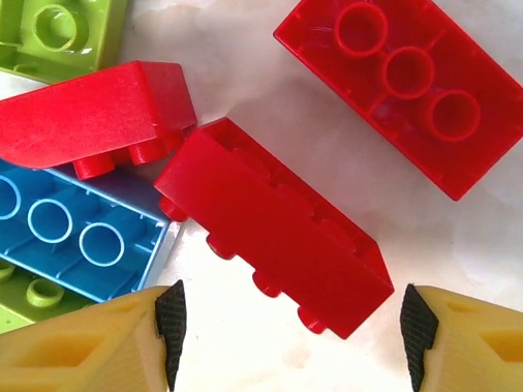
In this image, is the red studded plastic brick at (366, 29) less than 20 centimeters from the tips of the fingers? -> yes
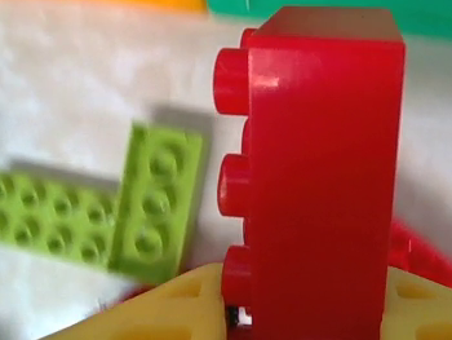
In this image, is the lime brick at (62, 220) less than 40 centimeters from the tips of the fingers? -> yes
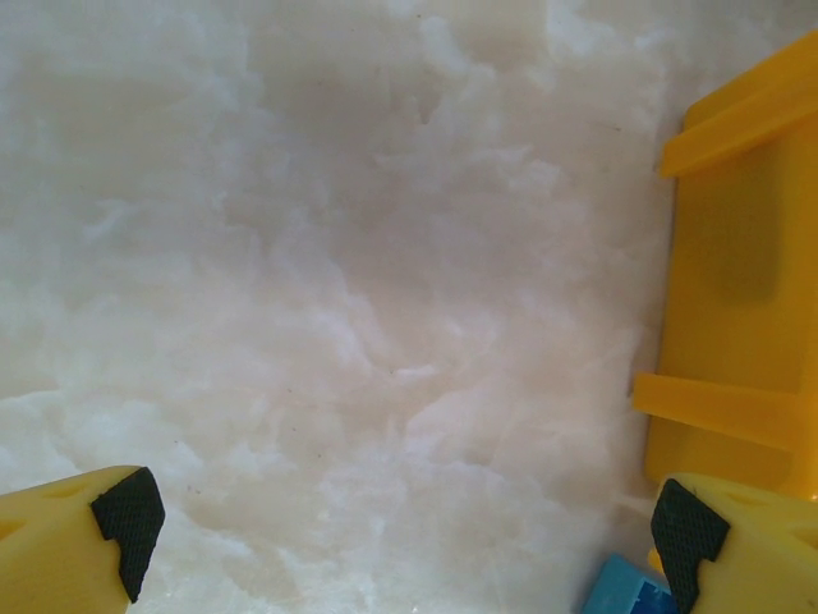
In this image, is the blue lego at (623, 589) less than 20 centimeters from the tips of the fingers? -> yes
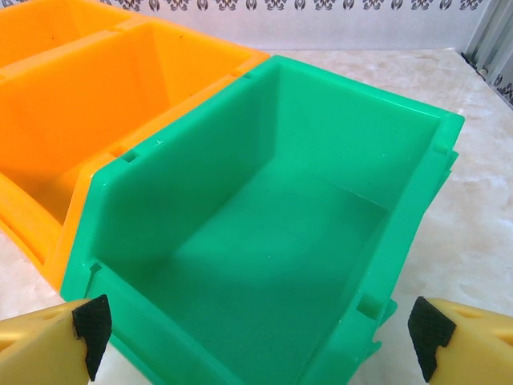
In this image, is the green bin at (244, 240) less than 5 centimeters from the tips of the fingers? -> no
